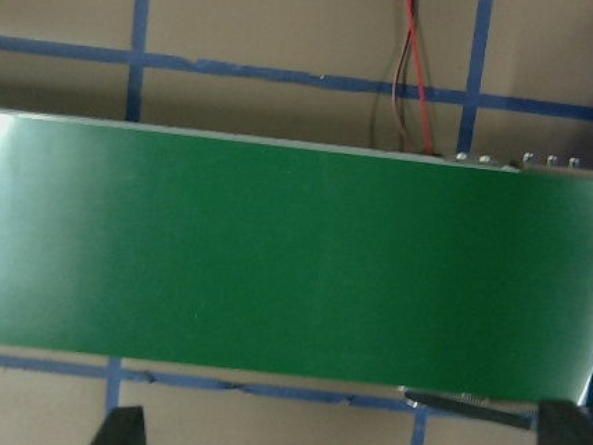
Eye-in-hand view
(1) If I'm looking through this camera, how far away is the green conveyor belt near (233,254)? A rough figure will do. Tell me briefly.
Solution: Measured from the camera, the green conveyor belt near (233,254) is 42 cm away.
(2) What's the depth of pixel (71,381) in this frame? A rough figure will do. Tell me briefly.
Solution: Pixel (71,381) has a depth from the camera of 53 cm.
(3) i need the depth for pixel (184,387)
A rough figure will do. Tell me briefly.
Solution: Pixel (184,387) appears at a camera distance of 53 cm.
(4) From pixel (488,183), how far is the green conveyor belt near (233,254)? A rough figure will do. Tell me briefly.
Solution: From pixel (488,183) to the green conveyor belt near (233,254) it is 17 cm.
